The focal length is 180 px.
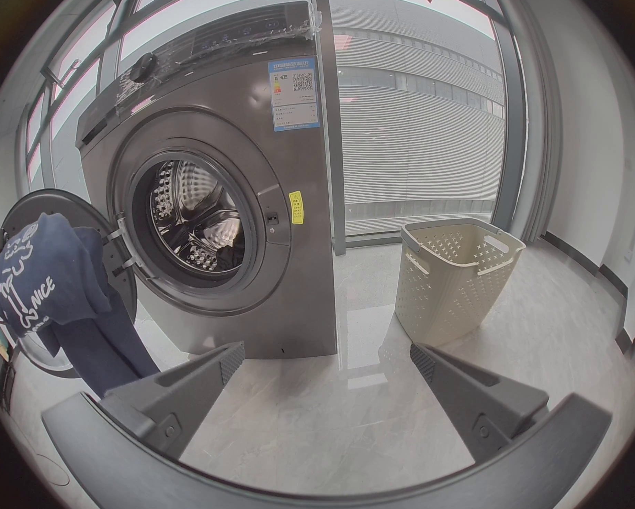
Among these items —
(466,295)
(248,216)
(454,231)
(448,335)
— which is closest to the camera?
(248,216)

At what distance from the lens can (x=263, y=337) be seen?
0.464 m

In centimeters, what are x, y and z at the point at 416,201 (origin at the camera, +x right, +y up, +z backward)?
(68.7, 36.7, -111.2)

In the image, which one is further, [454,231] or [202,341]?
[454,231]

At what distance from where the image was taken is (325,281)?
1.209 ft

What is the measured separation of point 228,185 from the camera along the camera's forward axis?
10.64 inches

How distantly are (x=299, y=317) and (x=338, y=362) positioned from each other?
9.45 inches

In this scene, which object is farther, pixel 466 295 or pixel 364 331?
pixel 364 331

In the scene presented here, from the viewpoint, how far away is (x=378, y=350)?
1.745 feet

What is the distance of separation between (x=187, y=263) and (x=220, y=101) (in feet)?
1.364

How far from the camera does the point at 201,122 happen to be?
214 millimetres

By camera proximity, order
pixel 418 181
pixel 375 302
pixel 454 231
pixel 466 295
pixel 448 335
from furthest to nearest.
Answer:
pixel 418 181 > pixel 375 302 > pixel 454 231 > pixel 448 335 > pixel 466 295

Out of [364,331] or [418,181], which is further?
[418,181]

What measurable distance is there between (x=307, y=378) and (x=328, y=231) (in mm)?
452

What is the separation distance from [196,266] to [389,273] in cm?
84.1

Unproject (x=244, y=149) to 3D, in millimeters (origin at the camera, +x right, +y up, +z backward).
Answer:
(-115, 163, -244)

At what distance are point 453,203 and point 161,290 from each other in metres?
1.708

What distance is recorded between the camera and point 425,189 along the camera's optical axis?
41.67 inches

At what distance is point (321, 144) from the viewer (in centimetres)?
24.4

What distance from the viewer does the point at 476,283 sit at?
13.84 inches

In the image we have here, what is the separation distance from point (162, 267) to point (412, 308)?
0.716 metres

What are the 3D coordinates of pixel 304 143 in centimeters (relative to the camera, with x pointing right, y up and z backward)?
(-2.0, 16.6, -24.2)

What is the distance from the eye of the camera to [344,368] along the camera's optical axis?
49.6 cm
